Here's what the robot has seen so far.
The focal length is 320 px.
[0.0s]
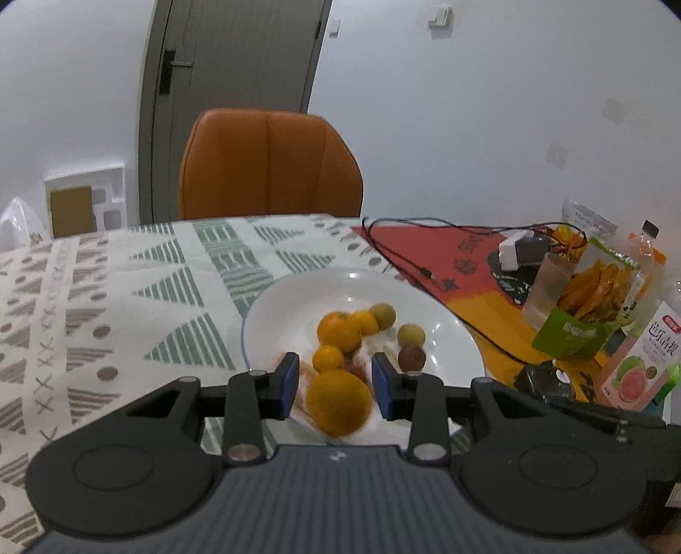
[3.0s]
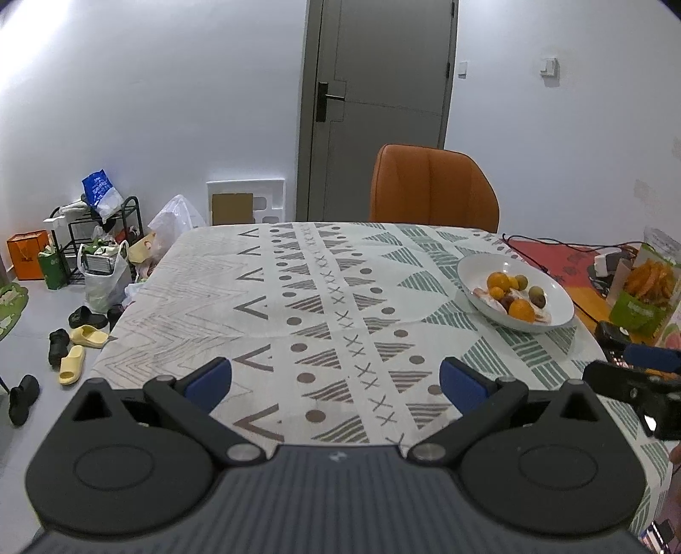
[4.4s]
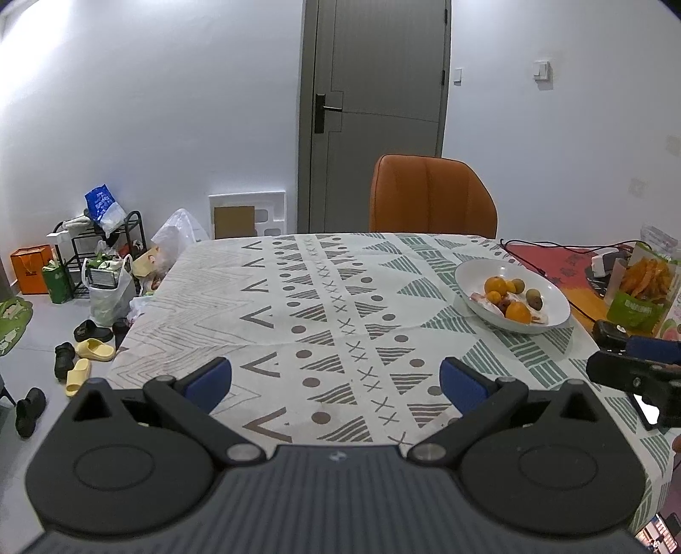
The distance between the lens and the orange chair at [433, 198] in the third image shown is 98.0 centimeters.
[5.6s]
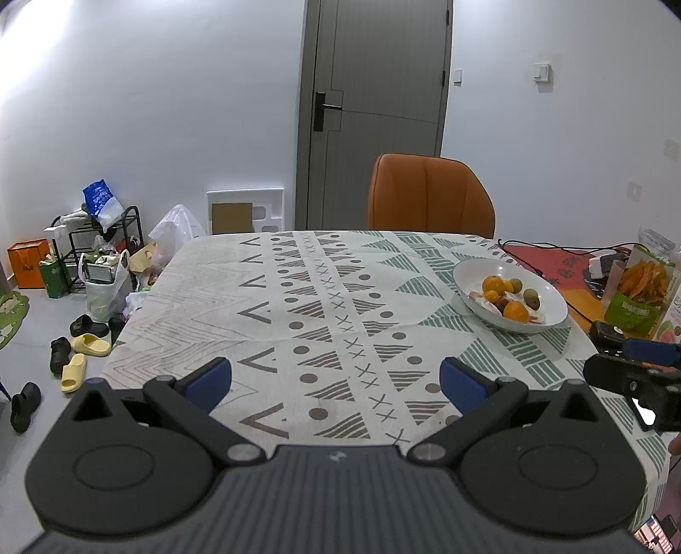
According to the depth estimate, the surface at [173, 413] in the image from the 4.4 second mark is 7.0 centimeters from the camera.
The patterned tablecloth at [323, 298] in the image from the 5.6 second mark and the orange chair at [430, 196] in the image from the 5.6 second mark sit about 69.9 centimeters from each other.
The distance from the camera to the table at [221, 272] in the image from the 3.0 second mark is 46.4 centimeters.
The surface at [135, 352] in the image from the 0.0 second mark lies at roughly 22.2 centimeters from the camera.
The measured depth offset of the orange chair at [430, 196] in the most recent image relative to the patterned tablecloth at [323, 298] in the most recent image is 53.7 centimeters.
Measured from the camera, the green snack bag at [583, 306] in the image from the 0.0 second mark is 30.7 centimeters away.
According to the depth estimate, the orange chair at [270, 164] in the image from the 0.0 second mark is 72.2 centimeters from the camera.
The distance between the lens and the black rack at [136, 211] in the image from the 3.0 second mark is 160.8 centimeters.
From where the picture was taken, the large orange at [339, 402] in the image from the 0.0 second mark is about 16.7 centimeters away.
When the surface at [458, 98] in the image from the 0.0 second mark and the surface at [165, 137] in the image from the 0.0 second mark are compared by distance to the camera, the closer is the surface at [458, 98] in the image from the 0.0 second mark.
